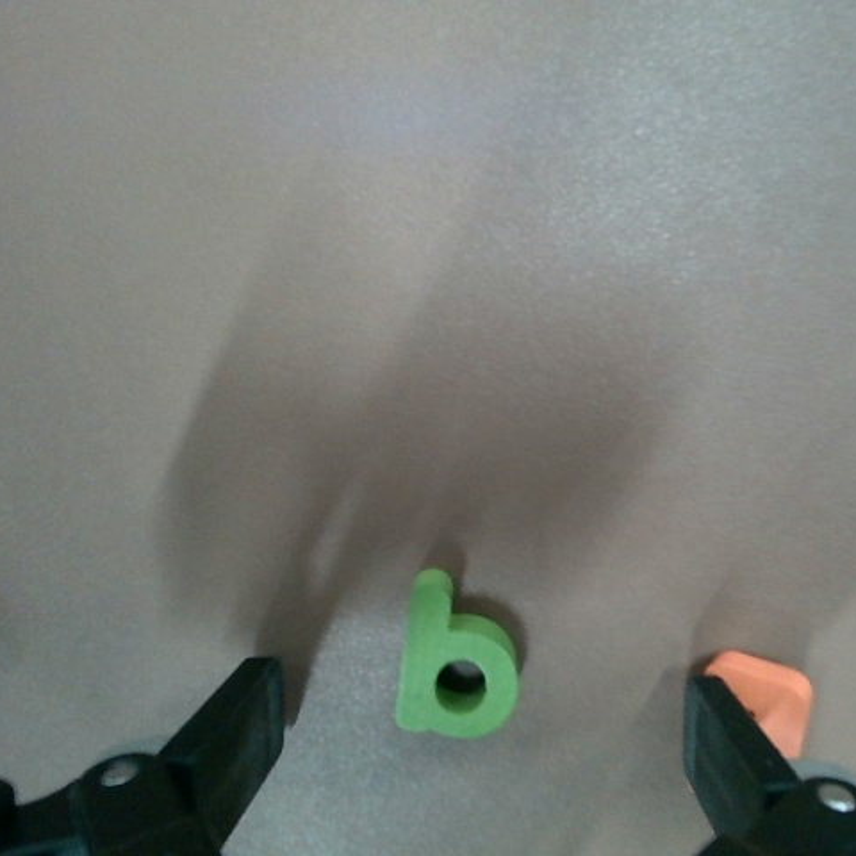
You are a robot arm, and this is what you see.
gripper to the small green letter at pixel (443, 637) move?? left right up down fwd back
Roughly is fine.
Shift 0 inches to the left, 1 inch up and 1 inch back.

